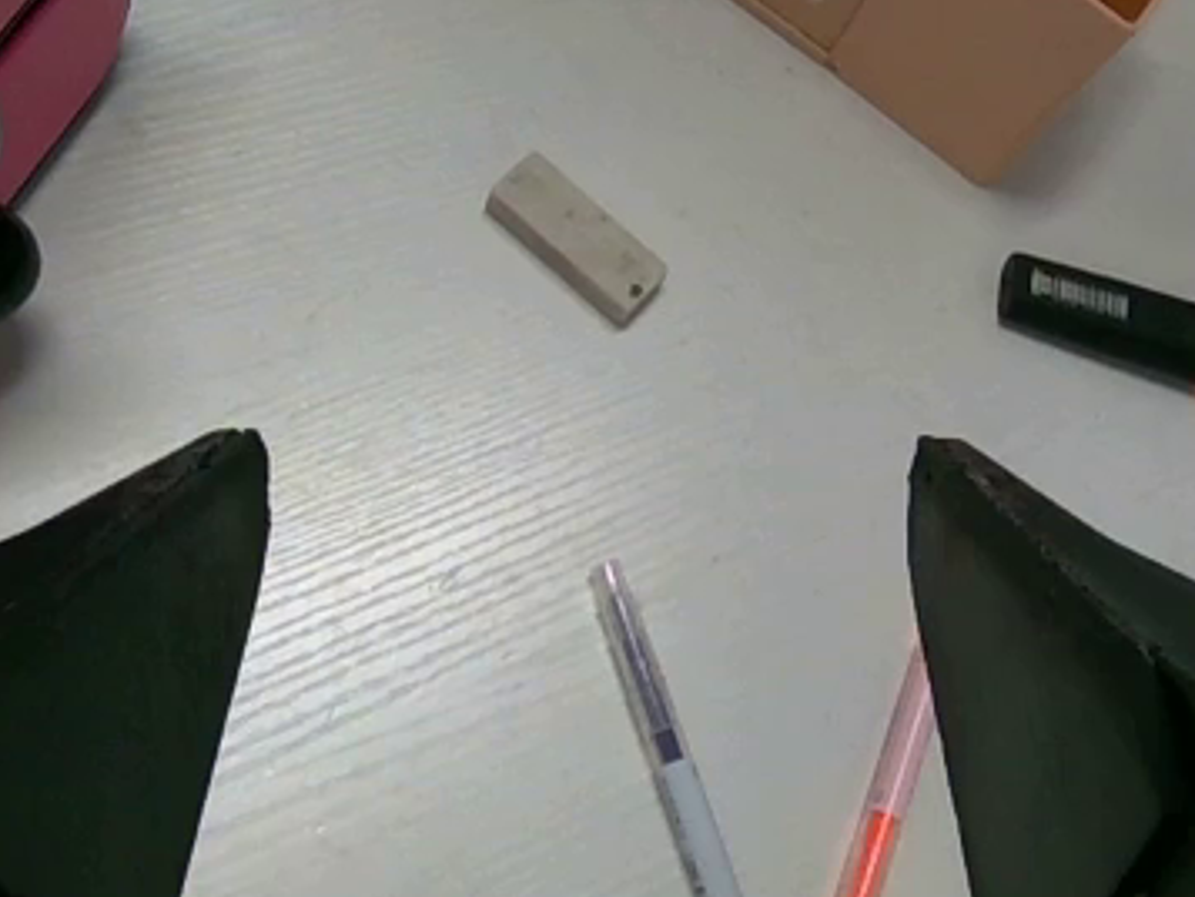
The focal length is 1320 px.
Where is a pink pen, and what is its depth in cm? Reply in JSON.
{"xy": [908, 738], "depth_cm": 34.8}
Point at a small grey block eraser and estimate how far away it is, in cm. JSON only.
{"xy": [537, 202], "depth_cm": 38.2}
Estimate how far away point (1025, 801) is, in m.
0.104
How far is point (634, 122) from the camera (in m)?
0.415
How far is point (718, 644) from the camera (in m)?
0.350
